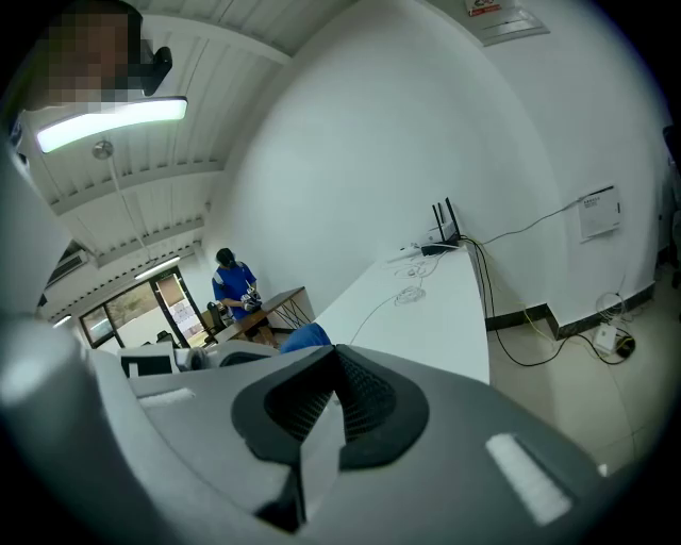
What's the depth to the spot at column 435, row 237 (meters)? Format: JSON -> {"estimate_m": 0.673}
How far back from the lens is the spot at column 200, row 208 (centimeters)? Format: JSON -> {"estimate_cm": 239.3}
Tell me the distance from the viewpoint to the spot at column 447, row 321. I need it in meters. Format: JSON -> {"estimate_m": 0.304}
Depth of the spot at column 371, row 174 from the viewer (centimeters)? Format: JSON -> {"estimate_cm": 91.4}
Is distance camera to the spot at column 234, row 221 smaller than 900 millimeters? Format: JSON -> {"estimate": false}
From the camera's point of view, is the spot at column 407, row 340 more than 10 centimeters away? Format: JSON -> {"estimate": true}
